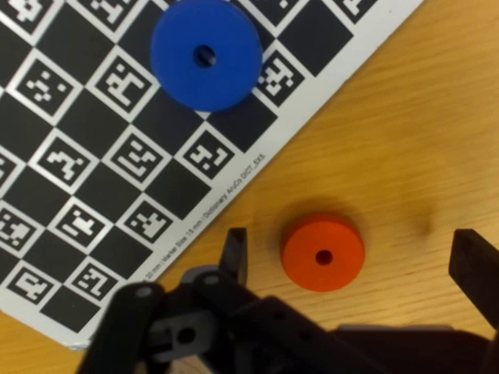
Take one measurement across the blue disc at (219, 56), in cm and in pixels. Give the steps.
True size ≈ 3.7 cm
Endpoints: (150, 56), (262, 56)
Apparent size = 262 − 150 = 112 px
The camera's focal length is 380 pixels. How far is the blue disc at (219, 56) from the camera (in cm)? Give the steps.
Depth = focal length × true size ÷ apparent size = 380 × 3.7 ÷ 112 = 12.6 cm
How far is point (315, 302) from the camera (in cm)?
18.6
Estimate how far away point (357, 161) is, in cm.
16.2
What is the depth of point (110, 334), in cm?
9.1
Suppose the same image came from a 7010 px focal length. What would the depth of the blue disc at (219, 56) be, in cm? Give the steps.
Depth = focal length × true size ÷ apparent size = 7010 × 3.7 ÷ 112 = 231.6 cm
